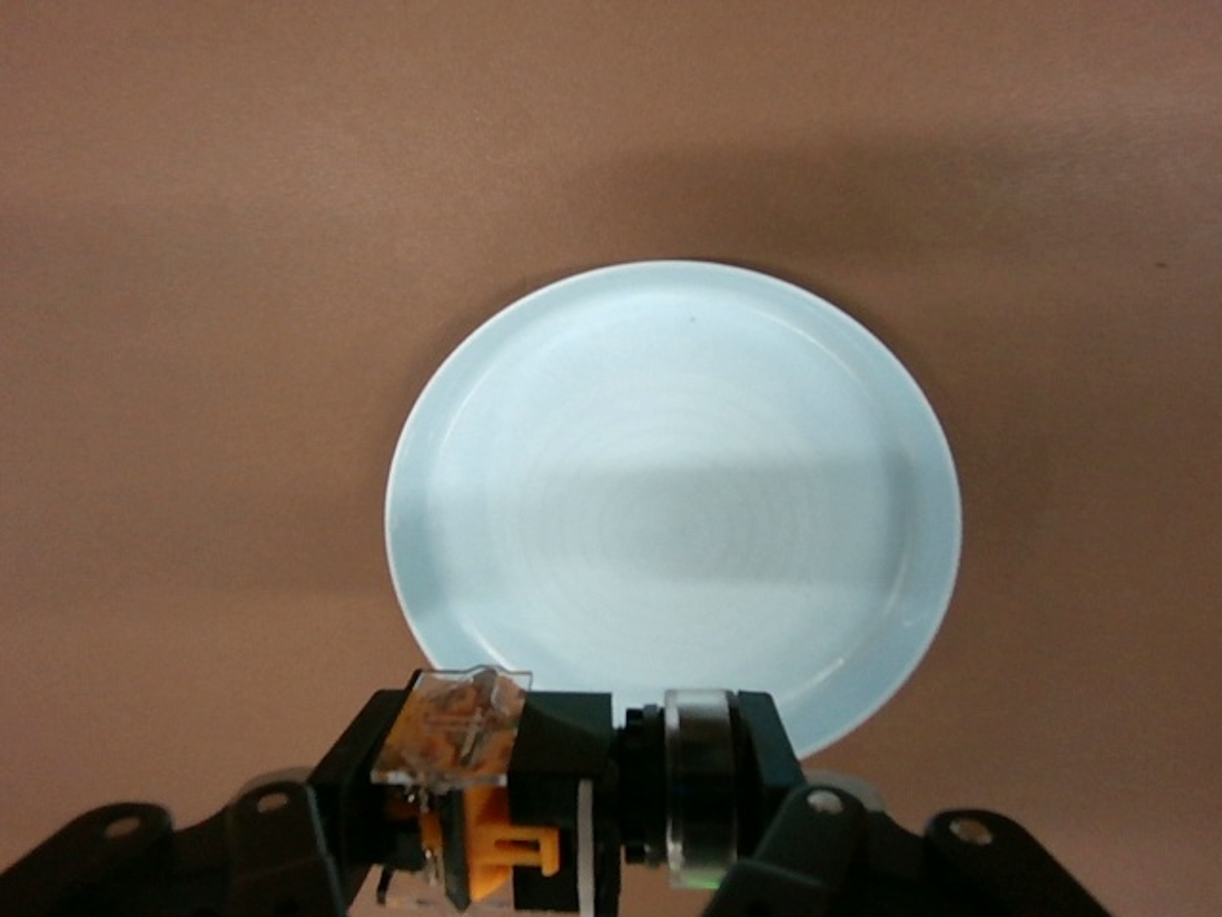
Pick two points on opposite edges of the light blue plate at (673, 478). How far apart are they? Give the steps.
Physical span: about 17.9 cm
Edges: (408, 423), (957, 556)
Span in pixels = sqrt((957 - 408)^2 + (556 - 423)^2) = 565 px
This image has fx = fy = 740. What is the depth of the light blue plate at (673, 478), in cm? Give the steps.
Distance from the camera = focal length * physical span / span in pixels = 740 * 17.9 / 565 = 23.4 cm
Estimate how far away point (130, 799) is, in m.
0.313
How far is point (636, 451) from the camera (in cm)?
24.2
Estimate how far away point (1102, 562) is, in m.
0.250
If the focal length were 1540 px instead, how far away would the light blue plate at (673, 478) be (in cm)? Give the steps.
Distance from the camera = focal length * physical span / span in pixels = 1540 * 17.9 / 565 = 48.8 cm
